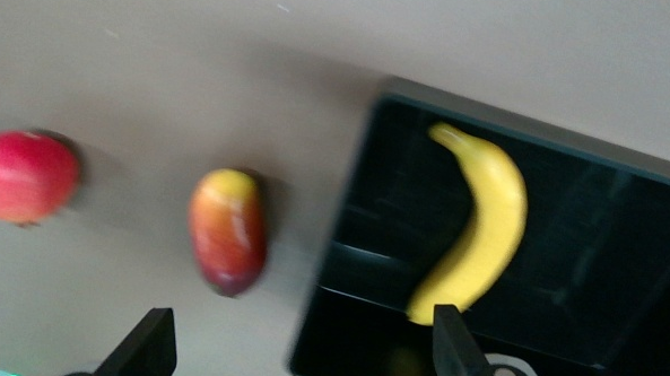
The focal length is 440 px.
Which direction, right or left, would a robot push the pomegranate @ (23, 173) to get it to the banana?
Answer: right
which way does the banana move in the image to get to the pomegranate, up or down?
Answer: up
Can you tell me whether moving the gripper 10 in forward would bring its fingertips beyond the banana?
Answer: Yes
